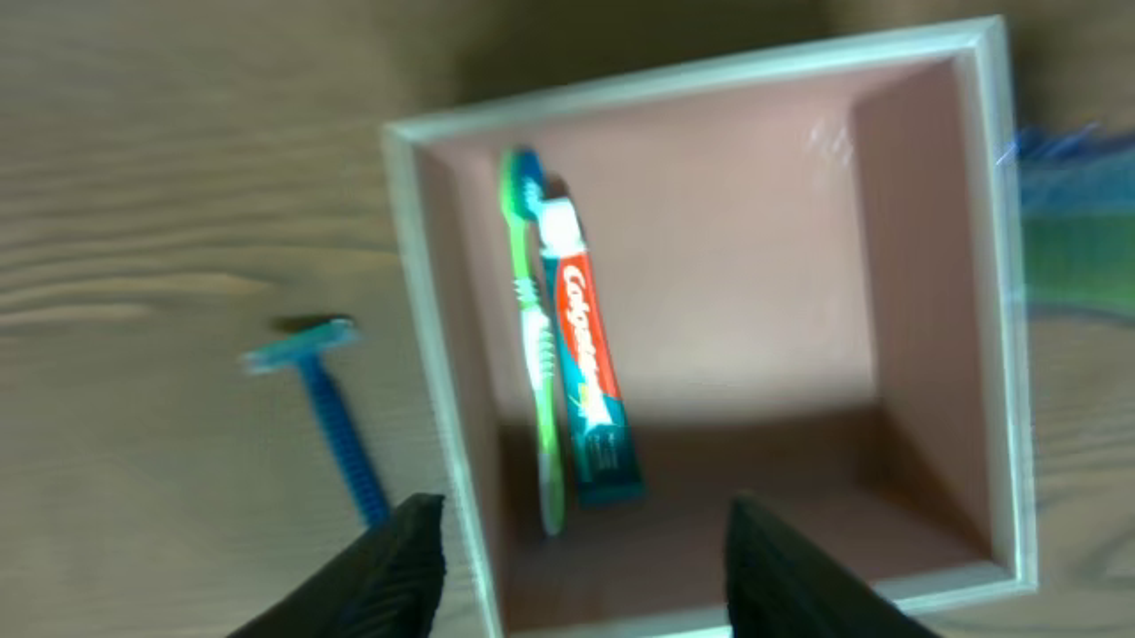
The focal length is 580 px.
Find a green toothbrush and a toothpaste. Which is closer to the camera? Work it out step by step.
Green toothbrush: at (522, 174), depth ~ 25.4 cm
Toothpaste: at (609, 477), depth ~ 28.4 cm
Depths: 25.4 < 28.4
Closer: green toothbrush
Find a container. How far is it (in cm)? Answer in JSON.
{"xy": [790, 176], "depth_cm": 27.0}
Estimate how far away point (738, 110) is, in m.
0.259
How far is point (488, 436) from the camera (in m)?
0.256
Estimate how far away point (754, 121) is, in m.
0.266
